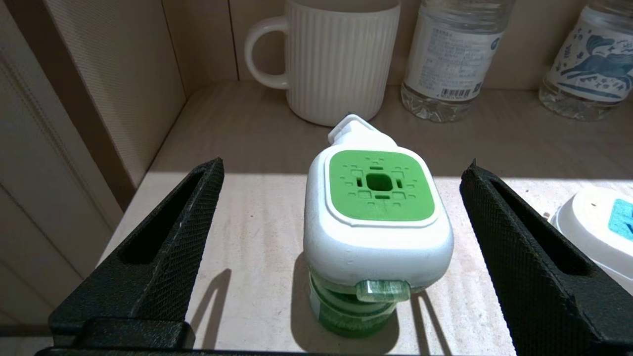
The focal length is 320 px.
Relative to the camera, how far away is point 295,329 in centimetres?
16.0

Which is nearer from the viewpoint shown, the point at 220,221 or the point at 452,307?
the point at 452,307

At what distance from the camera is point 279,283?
0.178m

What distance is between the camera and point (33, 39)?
15.4 cm

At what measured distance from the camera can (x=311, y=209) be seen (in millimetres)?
109

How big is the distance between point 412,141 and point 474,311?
152 millimetres

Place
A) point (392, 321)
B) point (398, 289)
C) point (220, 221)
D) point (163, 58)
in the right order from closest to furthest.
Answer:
point (398, 289) → point (392, 321) → point (220, 221) → point (163, 58)

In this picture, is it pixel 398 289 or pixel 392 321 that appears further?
pixel 392 321

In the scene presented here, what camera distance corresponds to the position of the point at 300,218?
212 millimetres

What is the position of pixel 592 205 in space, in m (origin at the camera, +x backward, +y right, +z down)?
(-0.183, 0.158, 0.013)

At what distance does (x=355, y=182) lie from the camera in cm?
11.3

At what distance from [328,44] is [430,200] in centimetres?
17.4

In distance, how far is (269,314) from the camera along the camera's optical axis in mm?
165

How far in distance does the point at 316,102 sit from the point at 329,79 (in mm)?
24

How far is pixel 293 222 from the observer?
0.210m

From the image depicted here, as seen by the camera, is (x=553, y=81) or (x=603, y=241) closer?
(x=603, y=241)

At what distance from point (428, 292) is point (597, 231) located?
0.097 metres

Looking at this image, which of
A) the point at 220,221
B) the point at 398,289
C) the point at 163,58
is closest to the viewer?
the point at 398,289

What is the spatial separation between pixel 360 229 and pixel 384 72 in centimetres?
21.1

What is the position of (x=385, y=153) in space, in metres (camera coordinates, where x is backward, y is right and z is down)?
(-0.124, 0.027, -0.011)

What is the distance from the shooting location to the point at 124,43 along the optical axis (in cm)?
20.7

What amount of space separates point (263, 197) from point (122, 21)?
0.143 m

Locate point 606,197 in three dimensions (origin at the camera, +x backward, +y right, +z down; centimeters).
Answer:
(-18.6, 16.9, 0.9)
